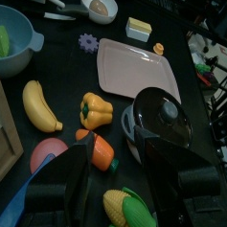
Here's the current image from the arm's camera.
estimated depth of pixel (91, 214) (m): 0.241
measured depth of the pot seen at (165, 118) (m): 0.241
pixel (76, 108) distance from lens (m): 0.315
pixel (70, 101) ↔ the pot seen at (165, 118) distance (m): 0.192
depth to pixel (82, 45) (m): 0.393
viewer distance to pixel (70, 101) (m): 0.318
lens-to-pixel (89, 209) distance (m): 0.243
